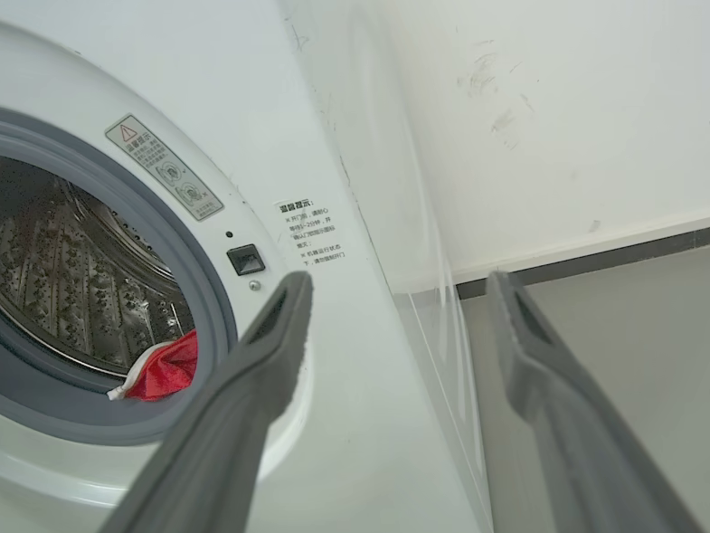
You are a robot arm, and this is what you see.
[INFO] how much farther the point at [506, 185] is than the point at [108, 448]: 14.5 inches.
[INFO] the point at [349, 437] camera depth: 15.6 inches.
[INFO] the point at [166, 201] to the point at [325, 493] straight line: 12.4 inches.
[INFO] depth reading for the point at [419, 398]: 14.3 inches.
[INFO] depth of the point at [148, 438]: 18.4 inches.
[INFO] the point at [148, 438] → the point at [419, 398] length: 11.4 inches.
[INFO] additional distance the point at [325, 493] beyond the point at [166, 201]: 4.9 inches.
